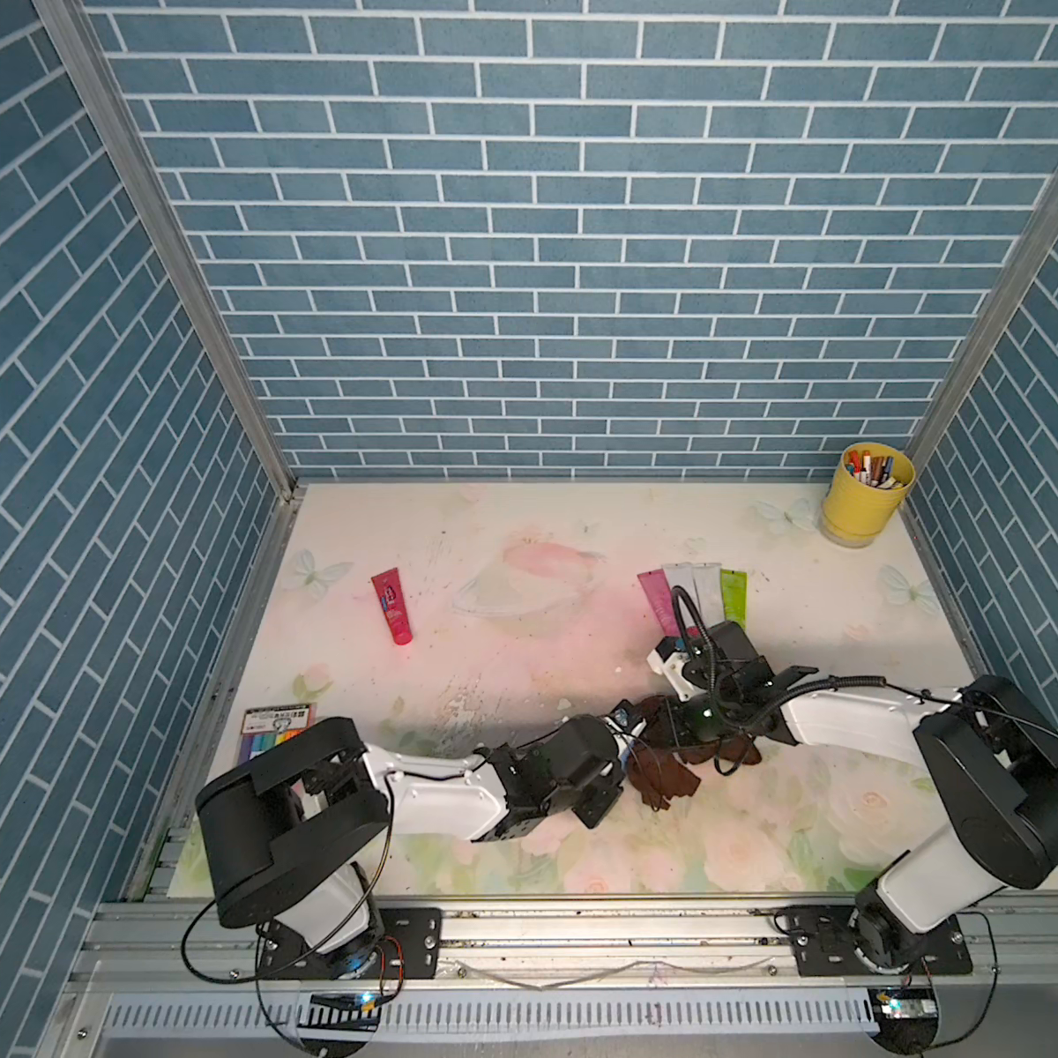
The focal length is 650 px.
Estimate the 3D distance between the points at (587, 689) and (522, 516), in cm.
36.5
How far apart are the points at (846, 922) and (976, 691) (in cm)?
41.2
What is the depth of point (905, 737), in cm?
49.9
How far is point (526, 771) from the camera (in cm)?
68.9
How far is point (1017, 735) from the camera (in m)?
0.488
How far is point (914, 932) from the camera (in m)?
0.630
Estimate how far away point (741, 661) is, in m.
0.749
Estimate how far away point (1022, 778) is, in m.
0.487
